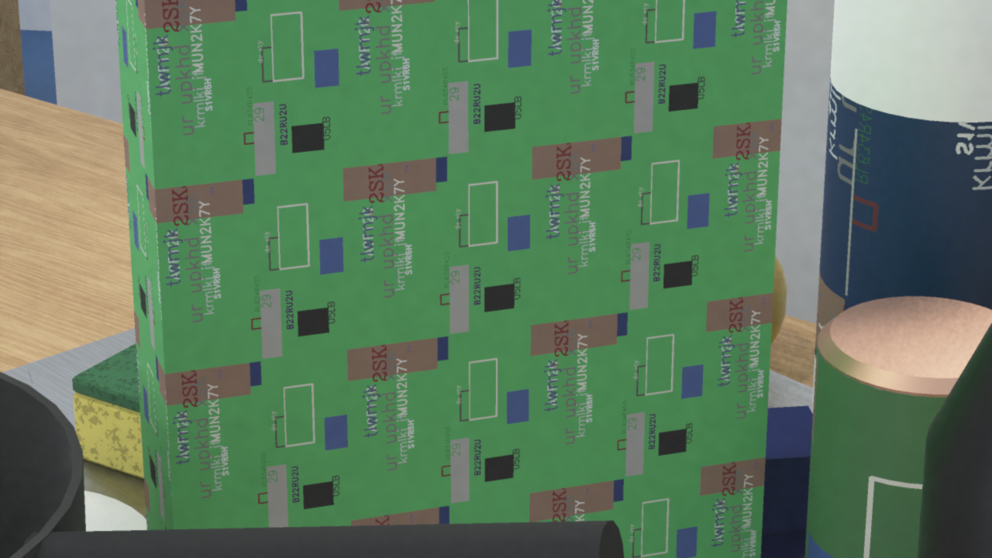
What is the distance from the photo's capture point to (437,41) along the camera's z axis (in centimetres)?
79.3

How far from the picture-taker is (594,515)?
87.8 cm

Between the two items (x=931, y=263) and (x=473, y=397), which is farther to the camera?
(x=931, y=263)

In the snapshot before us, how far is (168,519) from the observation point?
0.837 metres

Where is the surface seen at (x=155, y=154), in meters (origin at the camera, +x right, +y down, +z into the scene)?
(-0.103, -0.038, 0.779)

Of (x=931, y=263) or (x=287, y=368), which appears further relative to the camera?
(x=931, y=263)

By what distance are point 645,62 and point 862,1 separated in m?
0.144

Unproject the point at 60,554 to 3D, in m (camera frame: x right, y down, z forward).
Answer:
(-0.122, 0.077, 0.722)

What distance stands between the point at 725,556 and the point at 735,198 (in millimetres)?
135

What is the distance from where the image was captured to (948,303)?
89.0 centimetres

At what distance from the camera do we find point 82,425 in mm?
1012

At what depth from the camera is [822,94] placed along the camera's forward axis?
1.367 m

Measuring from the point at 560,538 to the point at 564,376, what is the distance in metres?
0.185

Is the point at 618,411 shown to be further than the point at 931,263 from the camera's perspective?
No

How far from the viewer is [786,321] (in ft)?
3.756

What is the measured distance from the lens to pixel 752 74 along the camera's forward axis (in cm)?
83.2

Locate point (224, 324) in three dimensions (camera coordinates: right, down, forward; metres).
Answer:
(-0.085, 0.014, 0.807)

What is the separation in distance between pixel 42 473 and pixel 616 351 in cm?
19.2

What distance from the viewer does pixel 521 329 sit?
2.761 feet

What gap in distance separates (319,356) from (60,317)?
354 mm

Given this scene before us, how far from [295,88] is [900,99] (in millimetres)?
254
